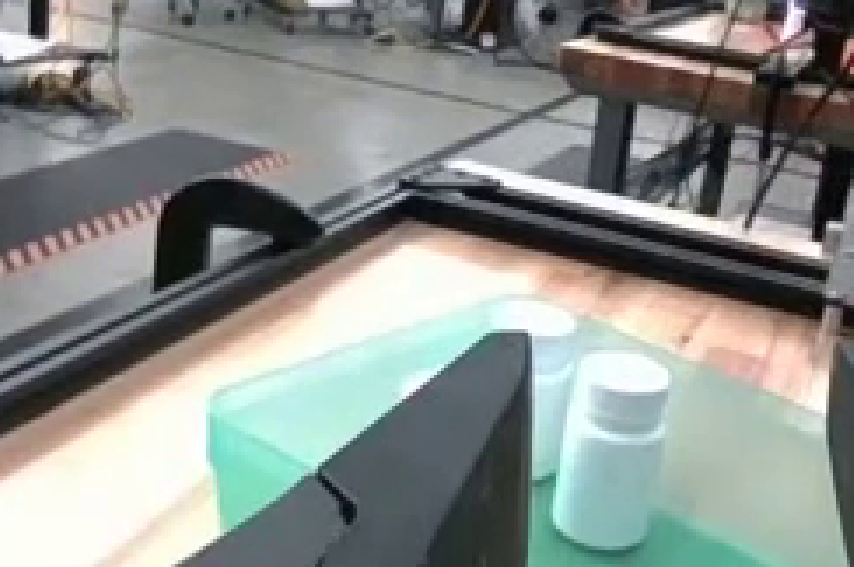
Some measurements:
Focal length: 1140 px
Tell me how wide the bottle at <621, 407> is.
40 millimeters
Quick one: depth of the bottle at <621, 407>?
449 millimeters
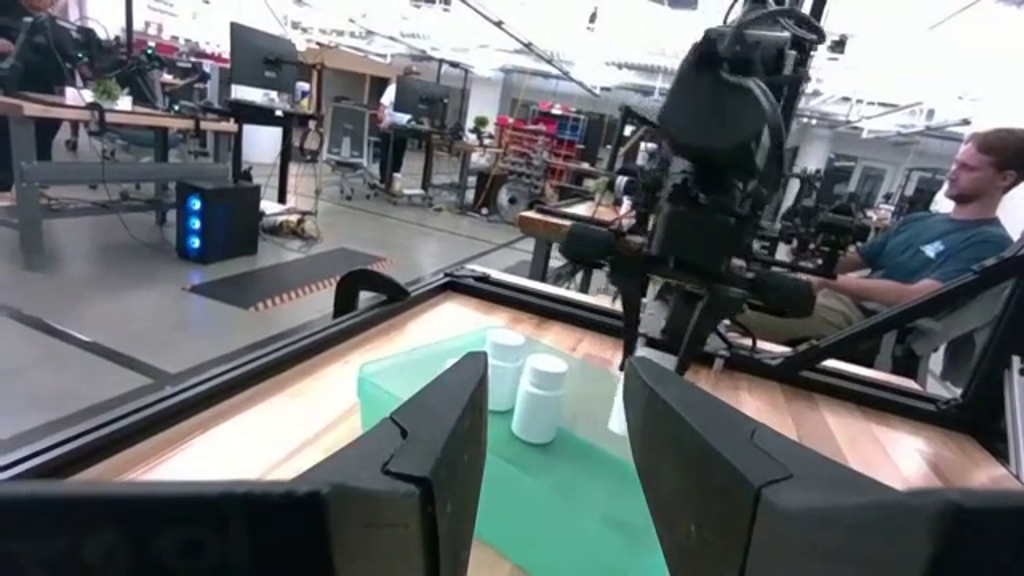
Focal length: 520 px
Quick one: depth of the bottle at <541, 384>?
450 millimeters
